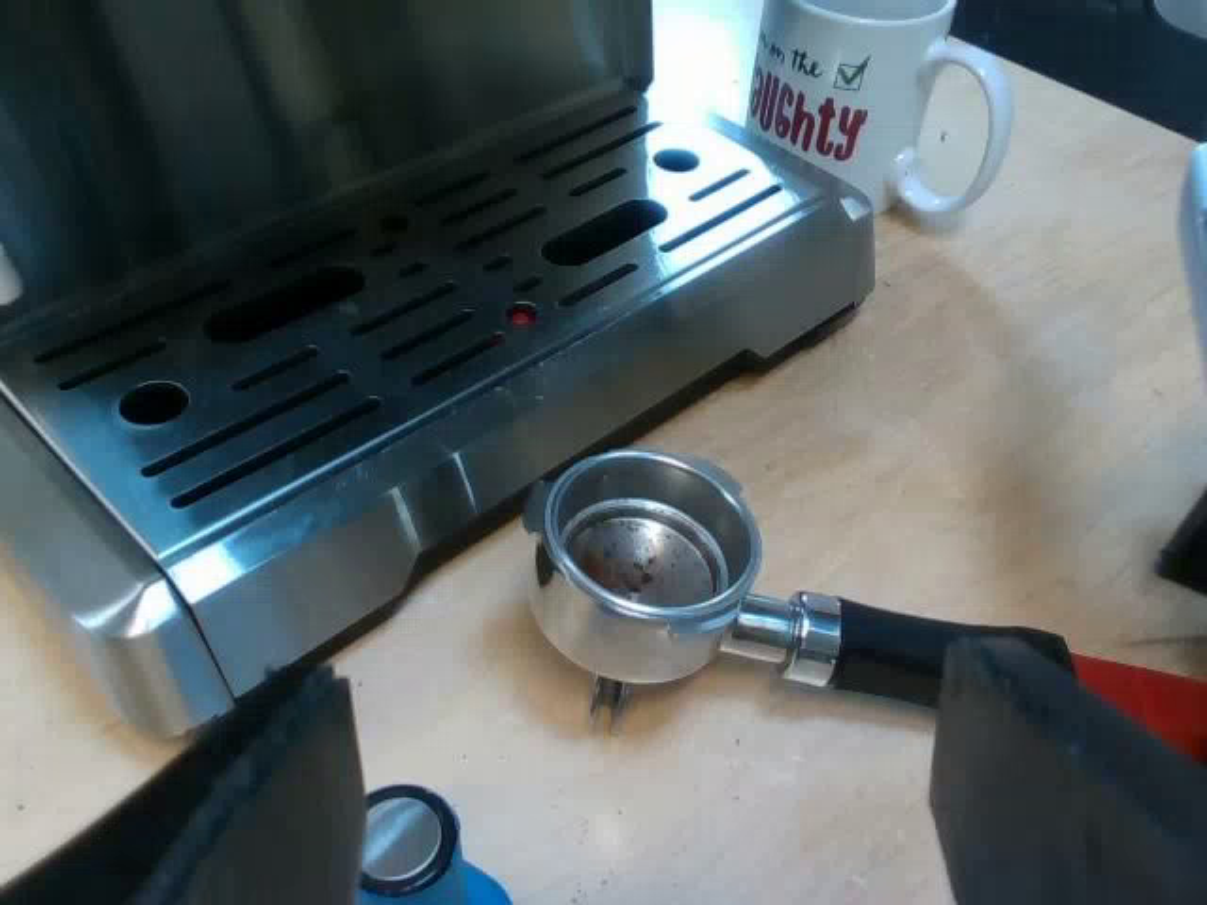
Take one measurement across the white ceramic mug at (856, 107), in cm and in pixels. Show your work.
True size ≈ 11.5 cm
Edges: (749, 107), (1011, 107)
Apparent size = 1011 − 749 = 262 px
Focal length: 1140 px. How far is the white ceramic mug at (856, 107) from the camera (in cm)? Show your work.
Distance from the camera = focal length × true size ÷ apparent size = 1140 × 11.5 ÷ 262 = 50.0 cm
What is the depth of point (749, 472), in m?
0.412
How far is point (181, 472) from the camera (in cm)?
31.5
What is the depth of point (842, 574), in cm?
38.2
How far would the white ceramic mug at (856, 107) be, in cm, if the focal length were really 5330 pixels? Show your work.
Distance from the camera = focal length × true size ÷ apparent size = 5330 × 11.5 ÷ 262 = 234.0 cm
